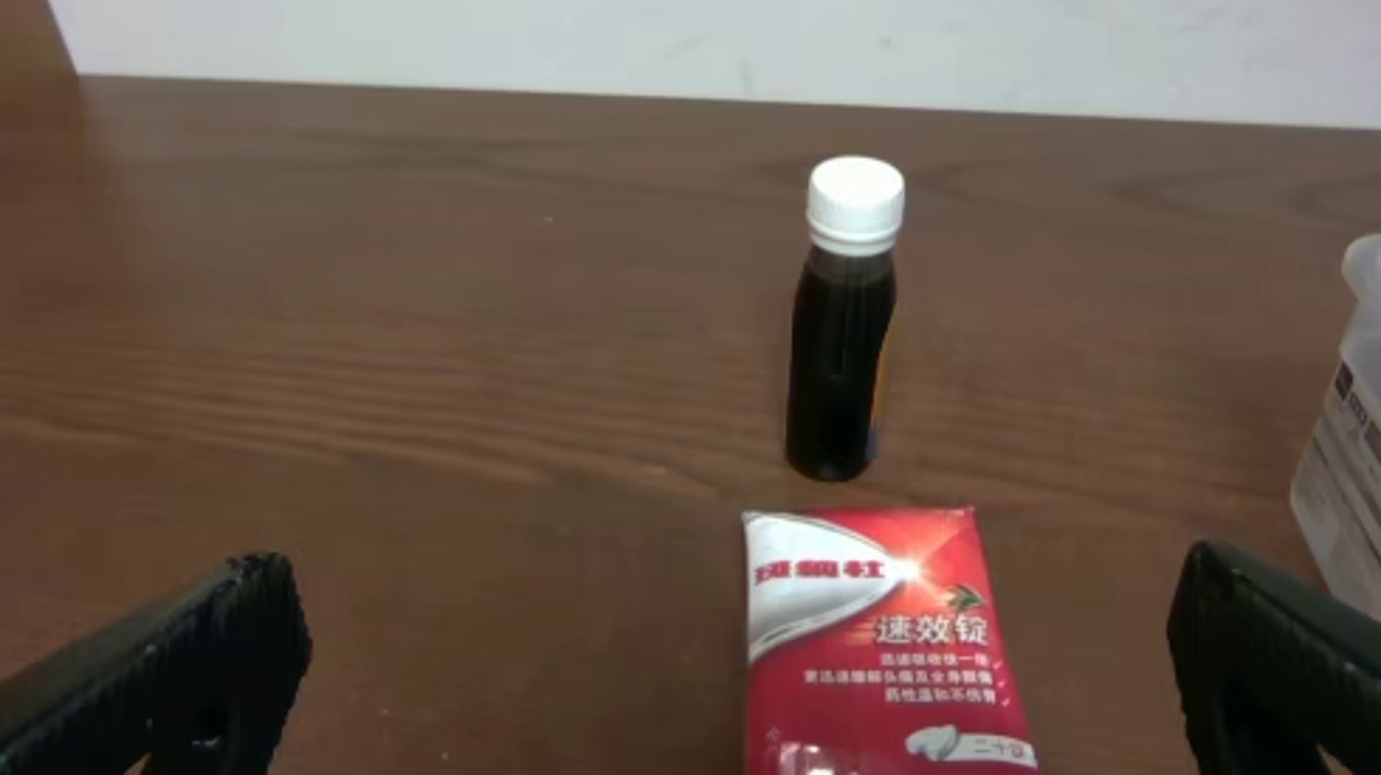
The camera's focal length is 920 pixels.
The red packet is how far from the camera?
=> 224mm
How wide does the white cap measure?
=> 29mm
